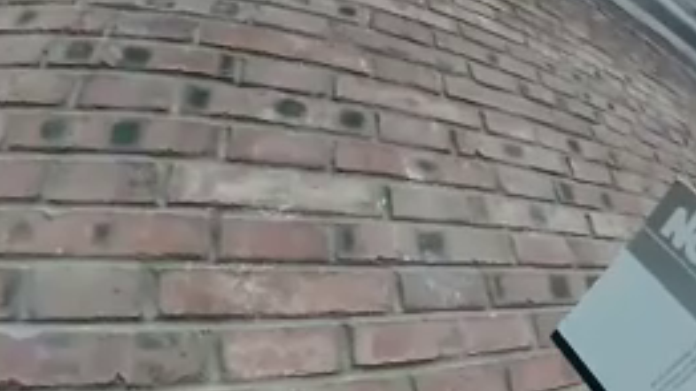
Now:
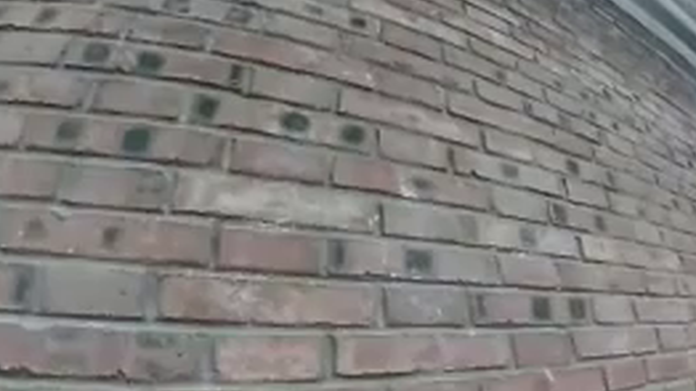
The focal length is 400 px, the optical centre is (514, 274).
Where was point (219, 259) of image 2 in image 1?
[220, 250]
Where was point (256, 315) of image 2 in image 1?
[264, 307]
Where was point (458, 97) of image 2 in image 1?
[454, 80]
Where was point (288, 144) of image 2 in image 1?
[285, 130]
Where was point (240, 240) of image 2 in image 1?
[242, 229]
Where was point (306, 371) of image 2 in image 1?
[323, 363]
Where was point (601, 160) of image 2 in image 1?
[601, 139]
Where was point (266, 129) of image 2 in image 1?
[262, 116]
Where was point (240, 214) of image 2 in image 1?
[240, 202]
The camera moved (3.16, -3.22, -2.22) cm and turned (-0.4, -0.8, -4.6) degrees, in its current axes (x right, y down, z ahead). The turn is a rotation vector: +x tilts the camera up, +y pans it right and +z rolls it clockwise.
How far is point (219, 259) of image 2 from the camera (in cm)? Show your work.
In image 1: (220, 250)
Lens distortion: too large to triangulate
Depth by eye ~ 36.4 cm
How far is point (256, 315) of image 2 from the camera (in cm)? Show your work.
In image 1: (264, 307)
Lens distortion: too large to triangulate
Depth by eye ~ 37.2 cm
